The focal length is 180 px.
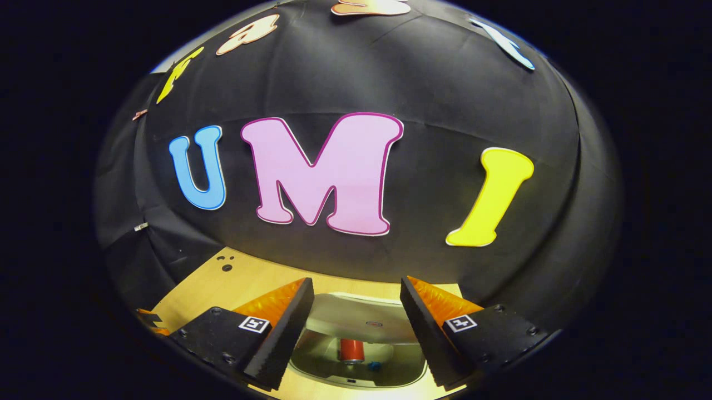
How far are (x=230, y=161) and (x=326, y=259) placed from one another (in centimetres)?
42.5

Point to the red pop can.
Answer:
(351, 350)

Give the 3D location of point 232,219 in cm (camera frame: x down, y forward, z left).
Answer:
(5.2, 48.3, 40.5)

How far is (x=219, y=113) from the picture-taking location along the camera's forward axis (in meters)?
0.295

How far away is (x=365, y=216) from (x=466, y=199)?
0.230m

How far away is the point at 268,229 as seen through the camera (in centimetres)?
48.1

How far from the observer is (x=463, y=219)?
366mm

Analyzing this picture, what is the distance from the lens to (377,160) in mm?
323

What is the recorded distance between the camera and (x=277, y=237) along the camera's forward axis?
49.9 cm

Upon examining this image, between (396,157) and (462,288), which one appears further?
(462,288)

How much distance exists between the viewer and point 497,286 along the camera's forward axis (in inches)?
19.56

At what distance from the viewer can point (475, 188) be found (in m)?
0.321

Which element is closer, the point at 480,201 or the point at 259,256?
the point at 480,201

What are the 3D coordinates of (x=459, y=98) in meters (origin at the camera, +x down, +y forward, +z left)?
(-0.234, 0.241, -0.198)

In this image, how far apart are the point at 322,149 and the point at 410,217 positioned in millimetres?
247

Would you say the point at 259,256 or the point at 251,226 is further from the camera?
the point at 259,256

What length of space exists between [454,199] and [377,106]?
0.868 ft

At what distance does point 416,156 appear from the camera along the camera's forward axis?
12.23 inches

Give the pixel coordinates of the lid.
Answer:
(361, 316)
